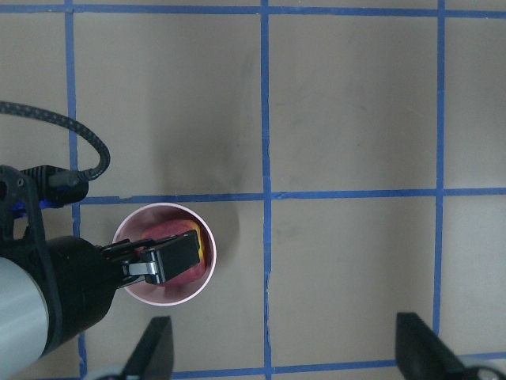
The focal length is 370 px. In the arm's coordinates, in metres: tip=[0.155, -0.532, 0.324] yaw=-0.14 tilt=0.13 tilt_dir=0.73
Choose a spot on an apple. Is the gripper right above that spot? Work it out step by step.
Apple: at (168, 229)
Going straight down, the gripper lands at: (246, 234)
Error right in the picture ≈ -0.092 m
Error up in the picture ≈ 0.015 m
Picture right, in the arm's axes = (cos(yaw), sin(yaw)) = (cos(-0.14), sin(-0.14)) = (0.990, -0.140)
Picture up, in the arm's axes = (-sin(yaw), cos(yaw)) = (0.140, 0.990)
Move = error right · picture right + error up · picture up = -0.092 · (0.990, -0.140) + 0.015 · (0.140, 0.990) = (-0.089, 0.028) m
Target = tip + move = (0.155, -0.532) + (-0.089, 0.028) = (0.066, -0.504) m
Length of the move = √((-0.089)² + 0.028²) = 0.093 m
Lined up (within 0.02 m)? 0.093 ≥ 0.02, so no
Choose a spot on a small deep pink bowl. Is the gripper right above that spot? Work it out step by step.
Small deep pink bowl: at (150, 215)
Going straight down, the gripper lands at: (246, 234)
Error right in the picture ≈ -0.114 m
Error up in the picture ≈ 0.031 m
Picture right, in the arm's axes = (cos(yaw), sin(yaw)) = (cos(-0.14), sin(-0.14)) = (0.990, -0.140)
Picture up, in the arm's axes = (-sin(yaw), cos(yaw)) = (0.140, 0.990)
Move = error right · picture right + error up · picture up = -0.114 · (0.990, -0.140) + 0.031 · (0.140, 0.990) = (-0.109, 0.047) m
Target = tip + move = (0.155, -0.532) + (-0.109, 0.047) = (0.046, -0.485) m
Length of the move = √((-0.109)² + 0.047²) = 0.119 m
Lined up (within 0.02 m)? 0.119 ≥ 0.02, so no
